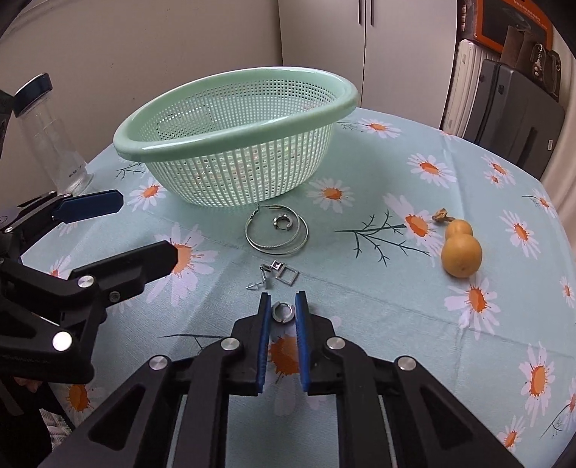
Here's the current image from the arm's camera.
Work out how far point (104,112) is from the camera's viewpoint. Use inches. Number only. 17.9
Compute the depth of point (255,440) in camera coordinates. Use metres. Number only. 0.080
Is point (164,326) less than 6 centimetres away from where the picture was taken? no
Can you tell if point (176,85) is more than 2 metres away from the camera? no
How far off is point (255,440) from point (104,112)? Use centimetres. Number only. 79.6
